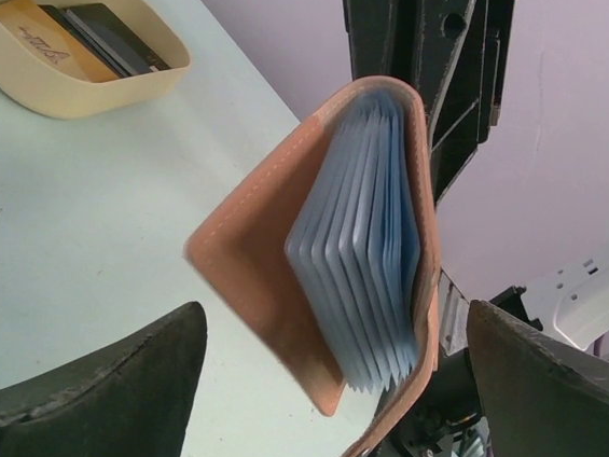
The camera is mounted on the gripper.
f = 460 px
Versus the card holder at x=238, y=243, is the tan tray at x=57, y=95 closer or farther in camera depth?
farther
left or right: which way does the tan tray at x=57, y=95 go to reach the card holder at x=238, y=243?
right
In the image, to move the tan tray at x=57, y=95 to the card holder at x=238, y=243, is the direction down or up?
down
